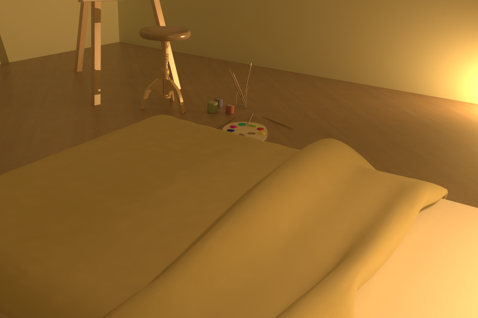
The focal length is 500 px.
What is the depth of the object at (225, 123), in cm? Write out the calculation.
Endpoints: (216, 128), (235, 117)
Physical span ≈ 15.1 cm
Apparent span = sqrt((235 - 216)^2 + (128 - 117)^2) = 22 px
Distance from the camera = focal length * physical span / apparent span = 500 * 15.1 / 22 = 343.2 cm
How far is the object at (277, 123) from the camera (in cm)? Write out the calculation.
Endpoints: (262, 116), (293, 129)
Physical span ≈ 23.3 cm
Apparent span = sqrt((293 - 262)^2 + (129 - 116)^2) = 34 px
Distance from the camera = focal length * physical span / apparent span = 500 * 23.3 / 34 = 342.6 cm
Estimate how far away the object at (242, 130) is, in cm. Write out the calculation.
Endpoints: (225, 125), (267, 135)
Physical span ≈ 27.6 cm
Apparent span = sqrt((267 - 225)^2 + (135 - 125)^2) = 43 px
Distance from the camera = focal length * physical span / apparent span = 500 * 27.6 / 43 = 320.9 cm
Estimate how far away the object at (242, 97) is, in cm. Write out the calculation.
Endpoints: (246, 86), (244, 107)
Physical span ≈ 15.7 cm
Apparent span = sqrt((246 - 244)^2 + (107 - 86)^2) = 21 px
Distance from the camera = focal length * physical span / apparent span = 500 * 15.7 / 21 = 373.8 cm
